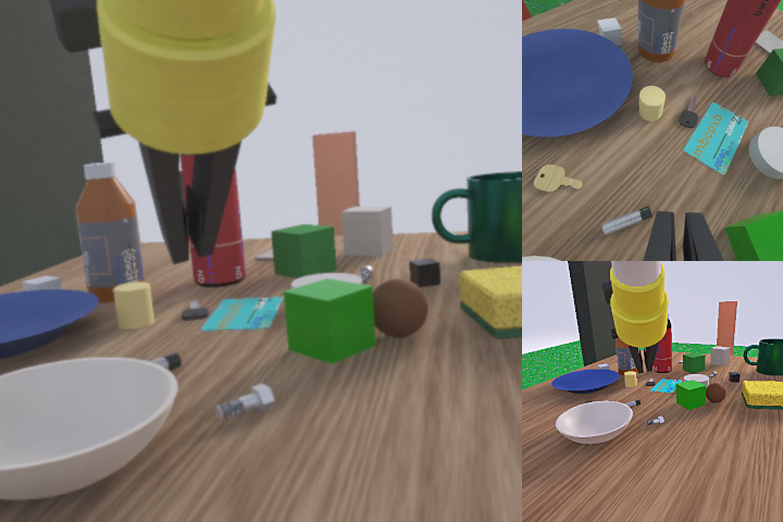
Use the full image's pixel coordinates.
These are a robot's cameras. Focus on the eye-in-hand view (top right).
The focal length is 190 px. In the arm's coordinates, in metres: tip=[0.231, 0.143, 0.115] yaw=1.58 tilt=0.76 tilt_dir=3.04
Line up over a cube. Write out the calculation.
Cube: pixel (766, 239)
Going straight down, the gripper lands at: (661, 231)
Error right in the picture: about 0.079 m
Error up in the picture: about -0.003 m
Picture right, in the arm's axes = (cos(yaw), sin(yaw)) = (cos(1.58), sin(1.58)) = (-0.009, 1.000)
Picture up, in the arm's axes = (-sin(yaw), cos(yaw)) = (-1.000, -0.009)
Move = error right * picture right + error up * picture up = 0.079 * (-0.009, 1.000) + (-0.003) * (-1.000, -0.009) = (0.002, 0.079) m
Target = tip + move = (0.231, 0.143) + (0.002, 0.079) = (0.233, 0.222) m
Length of the move = sqrt(0.002^2 + 0.079^2) = 0.079 m
Lined up before the move (within 0.02 m)? 0.079 >= 0.02, so no
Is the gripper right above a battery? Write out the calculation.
Battery: pixel (626, 220)
Going straight down, the gripper lands at: (661, 231)
Error right in the picture: about -0.033 m
Error up in the picture: about 0.006 m
Picture right, in the arm's axes = (cos(yaw), sin(yaw)) = (cos(1.58), sin(1.58)) = (-0.009, 1.000)
Picture up, in the arm's axes = (-sin(yaw), cos(yaw)) = (-1.000, -0.009)
Move = error right * picture right + error up * picture up = -0.033 * (-0.009, 1.000) + 0.006 * (-1.000, -0.009) = (-0.006, -0.033) m
Target = tip + move = (0.231, 0.143) + (-0.006, -0.033) = (0.225, 0.110) m
Length of the move = sqrt((-0.006)^2 + (-0.033)^2) = 0.034 m
Lined up (within 0.02 m)? 0.034 >= 0.02, so no
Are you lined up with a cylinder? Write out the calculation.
Cylinder: pixel (651, 103)
Going straight down, the gripper lands at: (661, 231)
Error right in the picture: about -0.021 m
Error up in the picture: about 0.121 m
Picture right, in the arm's axes = (cos(yaw), sin(yaw)) = (cos(1.58), sin(1.58)) = (-0.009, 1.000)
Picture up, in the arm's axes = (-sin(yaw), cos(yaw)) = (-1.000, -0.009)
Move = error right * picture right + error up * picture up = -0.021 * (-0.009, 1.000) + 0.121 * (-1.000, -0.009) = (-0.121, -0.022) m
Target = tip + move = (0.231, 0.143) + (-0.121, -0.022) = (0.110, 0.121) m
Length of the move = sqrt((-0.121)^2 + (-0.022)^2) = 0.123 m
Lined up (within 0.02 m)? 0.123 >= 0.02, so no
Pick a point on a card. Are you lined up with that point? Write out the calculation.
Card: pixel (717, 138)
Going straight down, the gripper lands at: (661, 231)
Error right in the picture: about 0.062 m
Error up in the picture: about 0.102 m
Picture right, in the arm's axes = (cos(yaw), sin(yaw)) = (cos(1.58), sin(1.58)) = (-0.009, 1.000)
Picture up, in the arm's axes = (-sin(yaw), cos(yaw)) = (-1.000, -0.009)
Move = error right * picture right + error up * picture up = 0.062 * (-0.009, 1.000) + 0.102 * (-1.000, -0.009) = (-0.103, 0.061) m
Target = tip + move = (0.231, 0.143) + (-0.103, 0.061) = (0.128, 0.204) m
Length of the move = sqrt((-0.103)^2 + 0.061^2) = 0.120 m
Lined up (within 0.02 m)? 0.120 >= 0.02, so no
